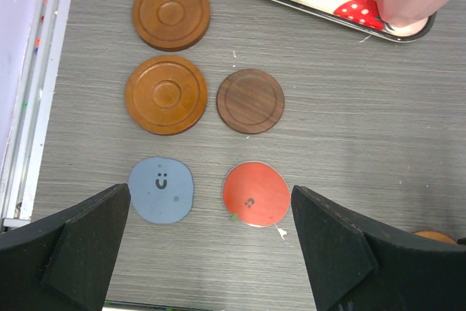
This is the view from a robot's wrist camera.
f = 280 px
the glossy brown coaster seen at (166, 87) real width = 10.9 centimetres.
the orange coaster seen at (255, 190) width (real) = 8.8 centimetres.
the brown wooden coaster seen at (169, 21)–the blue-grey coaster seen at (160, 183) distance = 22.3 centimetres.
